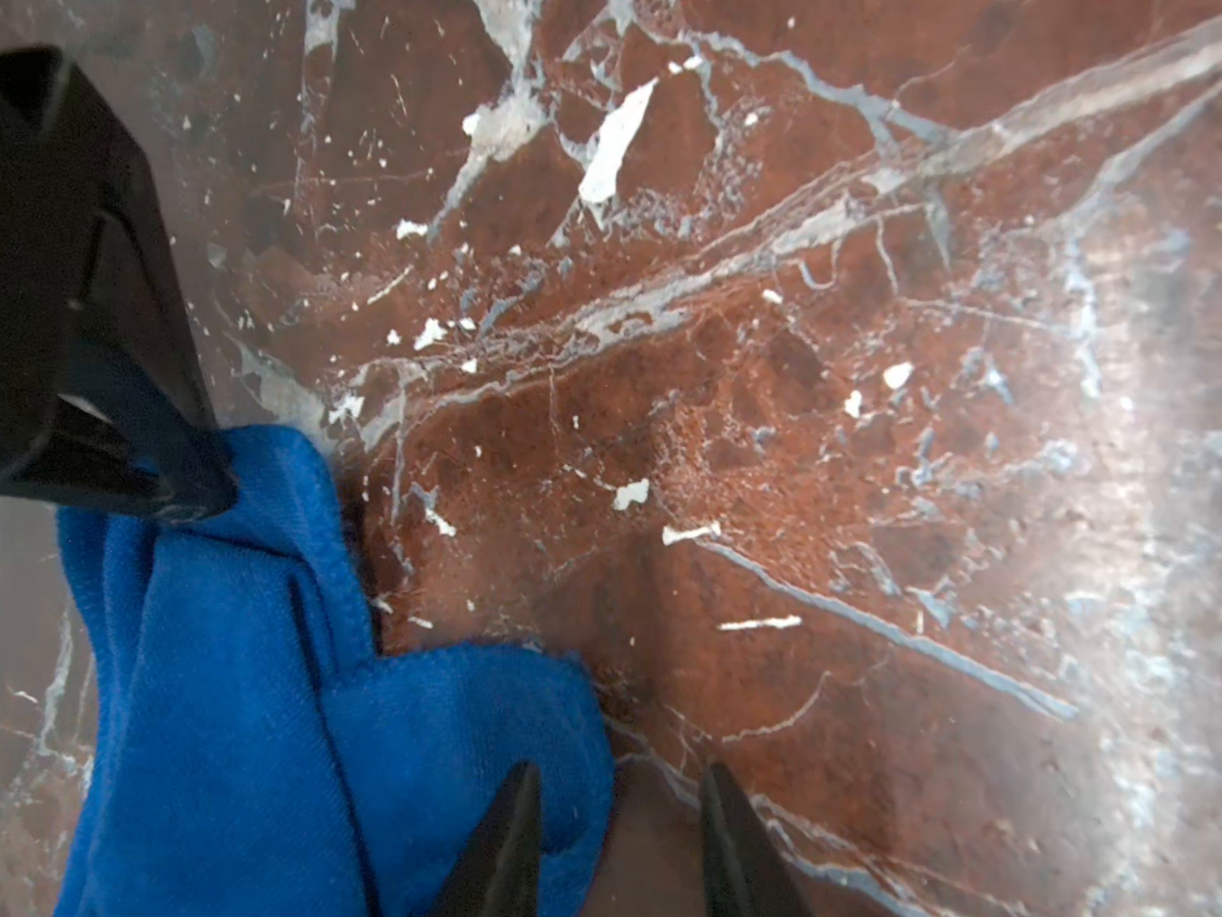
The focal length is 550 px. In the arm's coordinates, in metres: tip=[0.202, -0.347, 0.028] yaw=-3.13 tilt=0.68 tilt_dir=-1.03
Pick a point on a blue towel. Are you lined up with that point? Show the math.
Blue towel: pixel (298, 772)
Going straight down, the gripper lands at: (655, 759)
Gap right in the picture ~ -0.079 m
Gap up in the picture ~ -0.007 m
Picture right, in the arm's axes = (cos(yaw), sin(yaw)) = (cos(-3.13), sin(-3.13)) = (-1.000, -0.012)
Picture up, in the arm's axes = (-sin(yaw), cos(yaw)) = (0.012, -1.000)
Move = gap right * picture right + gap up * picture up = -0.079 * (-1.000, -0.012) + (-0.007) * (0.012, -1.000) = (0.079, 0.008) m
Goal = tip + move = (0.202, -0.347) + (0.079, 0.008) = (0.281, -0.339) m
Length of the move = sqrt(0.079**2 + 0.008**2) = 0.079 m
Lined up (within 0.02 m)? 0.079 >= 0.02, so no
